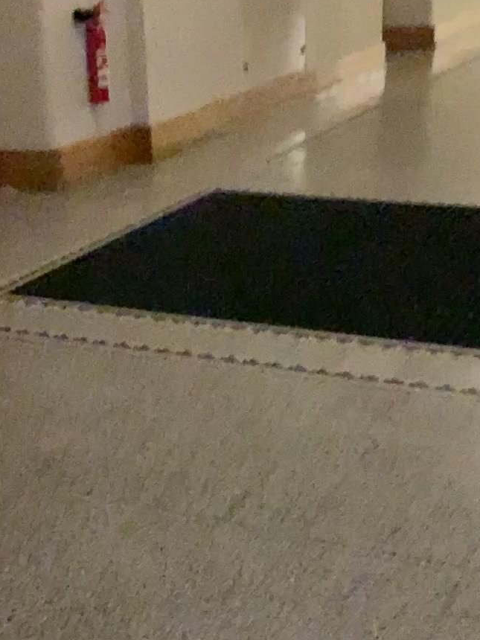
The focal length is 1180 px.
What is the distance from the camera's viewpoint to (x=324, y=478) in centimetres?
300

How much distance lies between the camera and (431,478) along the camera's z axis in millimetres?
2990

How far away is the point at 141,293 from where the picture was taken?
4.48 meters

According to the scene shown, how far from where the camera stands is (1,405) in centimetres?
351

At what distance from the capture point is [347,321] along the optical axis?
416 cm

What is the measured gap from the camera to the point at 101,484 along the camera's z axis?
9.83 ft

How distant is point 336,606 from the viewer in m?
2.43
